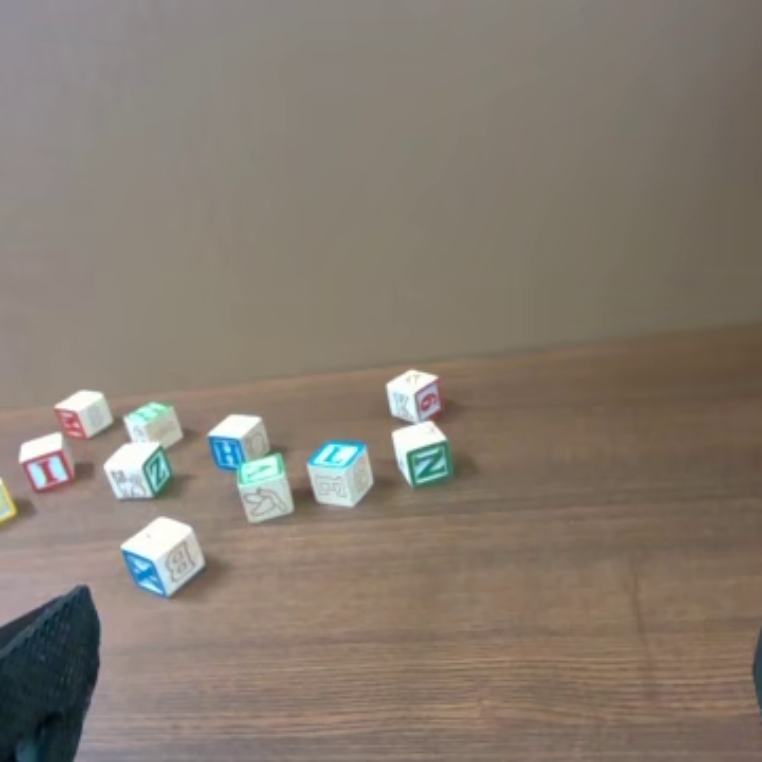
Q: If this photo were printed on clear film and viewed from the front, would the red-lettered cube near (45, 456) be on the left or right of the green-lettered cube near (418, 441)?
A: Left
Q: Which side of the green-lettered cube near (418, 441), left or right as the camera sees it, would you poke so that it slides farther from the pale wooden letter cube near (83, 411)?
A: Left
